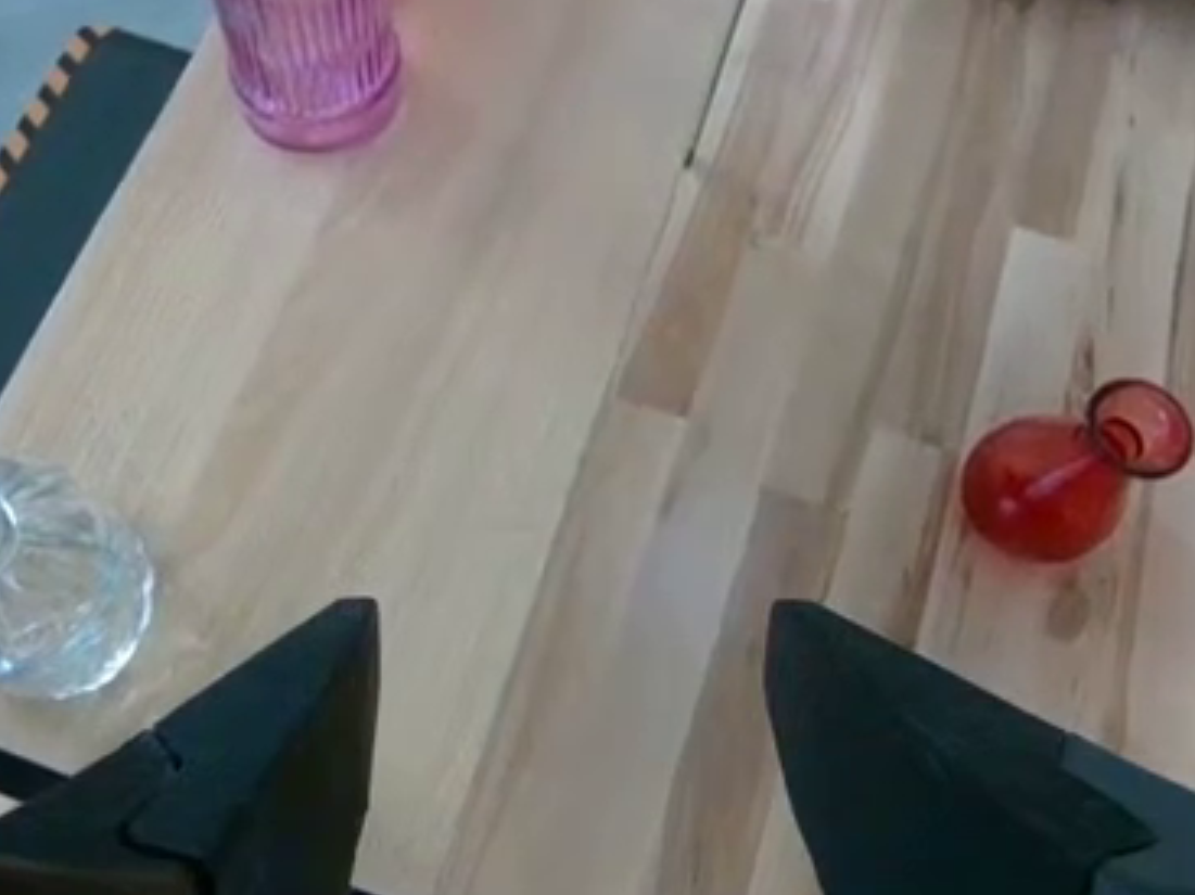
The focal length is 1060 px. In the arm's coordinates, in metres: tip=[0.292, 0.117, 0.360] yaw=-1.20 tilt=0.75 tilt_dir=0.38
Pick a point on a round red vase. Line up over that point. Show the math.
Round red vase: at (1046, 483)
Spot straight below the gripper: (524, 849)
Error right in the image ≈ 0.226 m
Error up in the image ≈ 0.146 m
Image right, in the arm's axes = (cos(yaw), sin(yaw)) = (cos(-1.20), sin(-1.20)) = (0.362, -0.932)
Image up, in the arm's axes = (-sin(yaw), cos(yaw)) = (0.932, 0.362)
Move = error right × image right + error up × image up = 0.226 × (0.362, -0.932) + 0.146 × (0.932, 0.362) = (0.218, -0.158) m
Goal = tip + move = (0.292, 0.117) + (0.218, -0.158) = (0.510, -0.041) m
Length of the move = √(0.218² + (-0.158)²) = 0.269 m
Lined up to begin with (within 0.02 m)? 0.269 ≥ 0.02, so no
